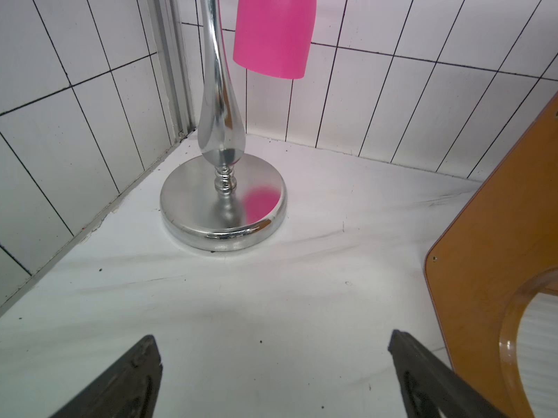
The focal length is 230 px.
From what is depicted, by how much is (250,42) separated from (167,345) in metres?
0.256

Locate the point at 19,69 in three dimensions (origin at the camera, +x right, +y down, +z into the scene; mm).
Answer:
(-236, -119, 206)

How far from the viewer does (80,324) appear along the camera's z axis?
6.78 inches

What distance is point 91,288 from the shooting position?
193 millimetres

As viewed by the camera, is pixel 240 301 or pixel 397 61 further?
pixel 397 61

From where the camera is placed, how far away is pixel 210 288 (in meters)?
0.205

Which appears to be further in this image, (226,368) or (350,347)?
(350,347)

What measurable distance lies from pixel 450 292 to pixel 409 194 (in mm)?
149

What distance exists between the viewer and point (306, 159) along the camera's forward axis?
0.364m

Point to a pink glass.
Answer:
(272, 36)

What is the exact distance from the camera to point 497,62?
31.2cm

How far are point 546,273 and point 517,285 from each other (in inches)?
0.67

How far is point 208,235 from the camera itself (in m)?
0.225

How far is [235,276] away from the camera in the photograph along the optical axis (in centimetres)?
21.6

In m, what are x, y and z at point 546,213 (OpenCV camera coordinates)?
(0.158, 0.002, 0.144)

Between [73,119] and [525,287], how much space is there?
0.427m

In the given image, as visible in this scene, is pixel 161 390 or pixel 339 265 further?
pixel 339 265

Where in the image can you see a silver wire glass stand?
(225, 213)

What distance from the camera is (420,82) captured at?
34.2cm
